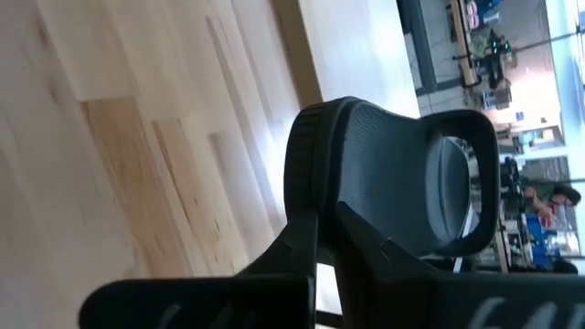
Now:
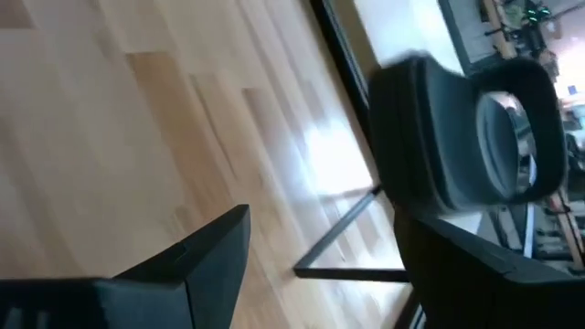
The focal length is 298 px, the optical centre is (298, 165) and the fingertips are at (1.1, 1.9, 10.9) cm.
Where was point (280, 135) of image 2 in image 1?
[244, 182]
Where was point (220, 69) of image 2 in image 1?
[187, 114]
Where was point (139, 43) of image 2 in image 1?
[97, 90]
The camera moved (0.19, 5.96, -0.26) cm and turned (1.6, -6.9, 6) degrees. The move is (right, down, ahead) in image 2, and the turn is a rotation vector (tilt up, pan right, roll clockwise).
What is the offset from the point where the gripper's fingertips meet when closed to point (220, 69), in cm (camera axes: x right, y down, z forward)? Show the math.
In image 1: (187, 114)
Lens distortion: small
Without the rotation = (187, 114) rotated by (-1.6, 6.9, -6) degrees = (223, 134)
Shift in y = 134 - 69 = 65 px
Pixels from centre = 134 - 165 = -31 px
Depth = (focal length * move down - pixels from centre * move ahead) / shift = (298 * 5.96 - (-31) * (-0.26)) / 65 = (1776.08 - 8.06) / 65 = 1768.02 / 65 = 27.2 cm
Right of the camera = (x - centre x) * depth / focal length = (220 - 298) * 27.2 / 298 = -7.1 cm
Down from the camera = (y - centre y) * depth / focal length = (69 - 165) * 27.2 / 298 = -8.8 cm
Offset = (right, down, depth) - fingertips = (-7.1, -8.8, 27.2) - (1.1, 1.9, 10.9) = (-8.2, -10.7, 16.3) cm
If I closed now, would that point be between the fingertips? no
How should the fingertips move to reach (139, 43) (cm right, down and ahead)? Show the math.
In image 1: (97, 90)
Lens distortion: small
Without the rotation = (97, 90) rotated by (-1.6, 6.9, -6) degrees = (141, 122)
Shift in y = 122 - 43 = 79 px
Pixels from centre = 122 - 165 = -43 px
Depth = (focal length * move down - pixels from centre * move ahead) / shift = (298 * 5.96 - (-43) * (-0.26)) / 79 = (1776.08 - 11.18) / 79 = 1764.9 / 79 = 22.3 cm
Right of the camera ~ -12.0 cm
Down from the camera ~ -9.3 cm
Offset = (right, down, depth) - fingertips = (-12.0, -9.3, 22.3) - (1.1, 1.9, 10.9) = (-13.1, -11.2, 11.4) cm
If I closed now, would that point be between the fingertips? no
